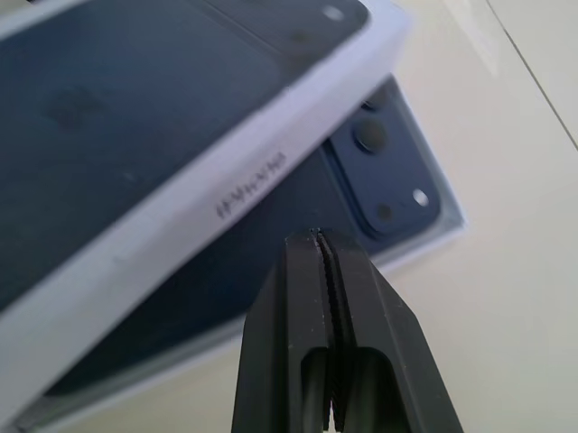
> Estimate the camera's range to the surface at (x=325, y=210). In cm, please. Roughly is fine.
13 cm
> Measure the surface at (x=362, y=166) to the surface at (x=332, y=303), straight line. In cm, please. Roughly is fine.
8 cm
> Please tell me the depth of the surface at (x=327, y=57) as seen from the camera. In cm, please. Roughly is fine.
10 cm
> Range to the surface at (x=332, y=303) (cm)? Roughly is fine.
7 cm
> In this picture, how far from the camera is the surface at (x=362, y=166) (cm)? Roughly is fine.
14 cm
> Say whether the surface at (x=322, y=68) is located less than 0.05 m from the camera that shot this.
no
